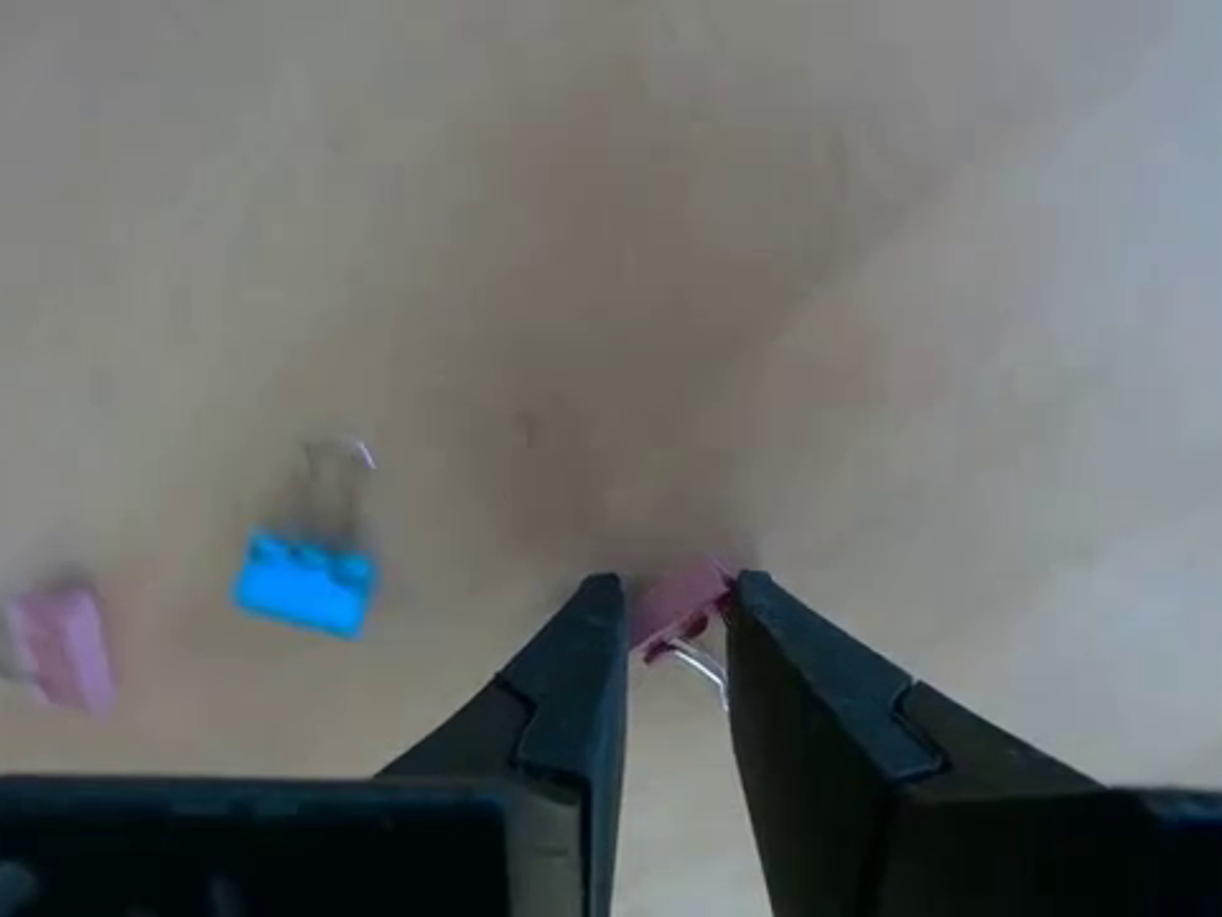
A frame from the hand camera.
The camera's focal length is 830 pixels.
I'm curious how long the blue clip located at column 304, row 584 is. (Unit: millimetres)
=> close to 17 millimetres
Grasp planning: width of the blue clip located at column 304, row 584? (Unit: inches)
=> 0.4 inches or so.
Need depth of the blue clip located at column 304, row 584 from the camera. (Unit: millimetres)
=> I'd estimate 109 millimetres.
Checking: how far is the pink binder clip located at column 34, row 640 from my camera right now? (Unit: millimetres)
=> About 113 millimetres.
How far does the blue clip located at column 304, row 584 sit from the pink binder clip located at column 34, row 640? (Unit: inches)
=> ~1.6 inches
